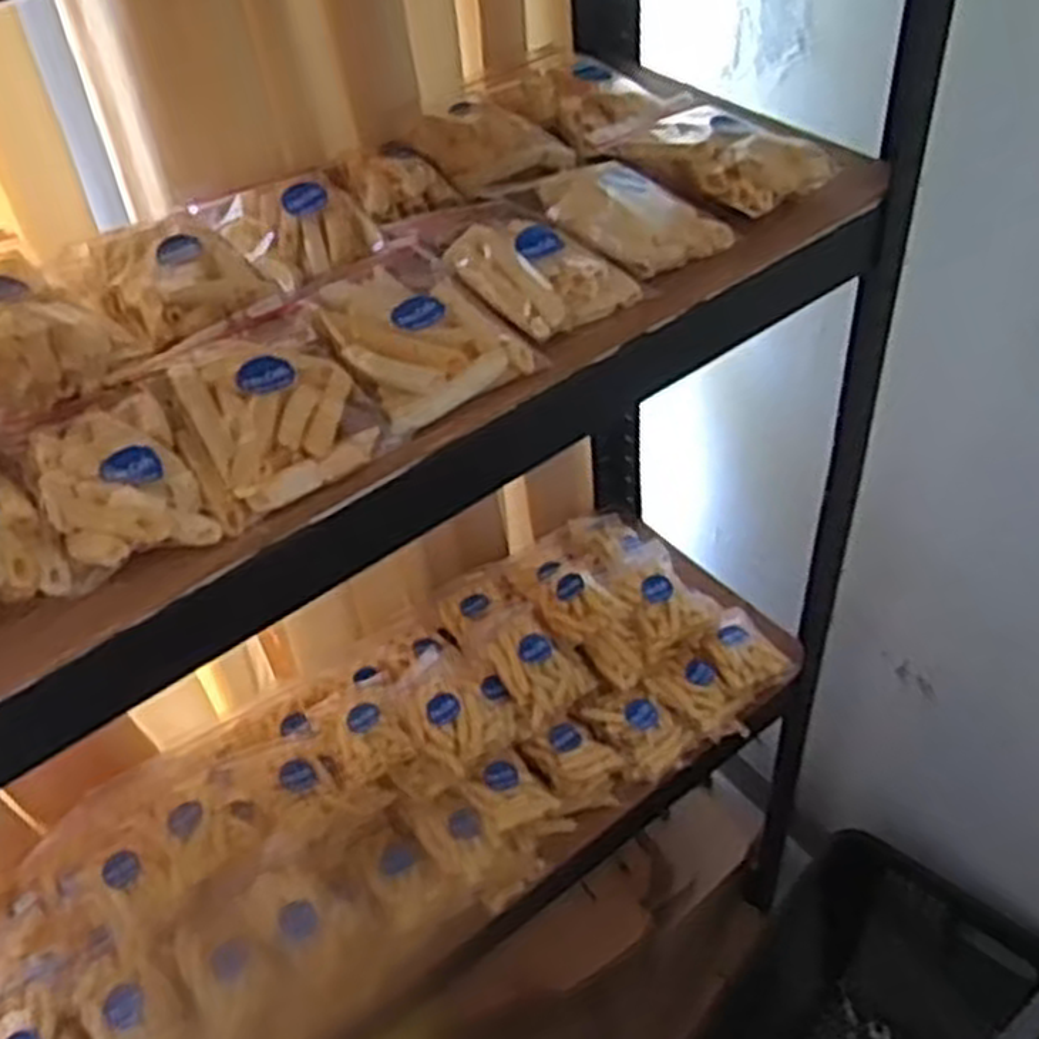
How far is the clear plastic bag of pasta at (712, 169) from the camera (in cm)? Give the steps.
Opposite edges: (616, 147), (834, 171)
Actual size ≈ 14.2 cm
Size in the image = √((834 - 616)² + (171 - 147)²) = 219 px
Focal length ≈ 1050 px
Distance = focal length × actual size / size in the image = 1050 × 14.2 / 219 = 68.1 cm
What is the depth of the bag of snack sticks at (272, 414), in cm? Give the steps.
Opposite edges: (184, 455), (346, 370)
Actual size ≈ 9.4 cm
Size in the image = √((346 - 184)² + (455 - 370)²) = 183 px
Distance = focal length × actual size / size in the image = 1050 × 9.4 / 183 = 53.9 cm
